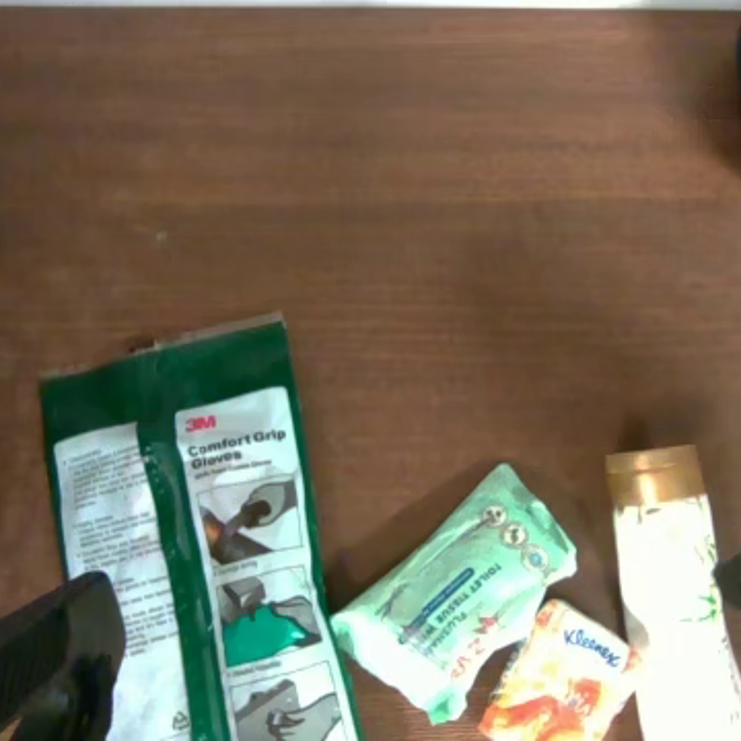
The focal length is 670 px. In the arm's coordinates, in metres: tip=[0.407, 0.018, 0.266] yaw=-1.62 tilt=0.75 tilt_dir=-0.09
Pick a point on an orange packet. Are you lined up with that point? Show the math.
Orange packet: pixel (560, 696)
Going straight down, the gripper lands at: (429, 581)
Gap right in the picture ≈ 0.066 m
Gap up in the picture ≈ -0.053 m
Picture right, in the arm's axes = (cos(yaw), sin(yaw)) = (cos(-1.62), sin(-1.62)) = (-0.049, -0.999)
Picture up, in the arm's axes = (-sin(yaw), cos(yaw)) = (0.999, -0.049)
Move = gap right · picture right + gap up · picture up = 0.066 · (-0.049, -0.999) + (-0.053) · (0.999, -0.049) = (-0.056, -0.063) m
Target = tip + move = (0.407, 0.018) + (-0.056, -0.063) = (0.351, -0.045) m
Length of the move = √((-0.056)² + (-0.063)²) = 0.084 m
Lined up (within 0.02 m)? 0.084 ≥ 0.02, so no
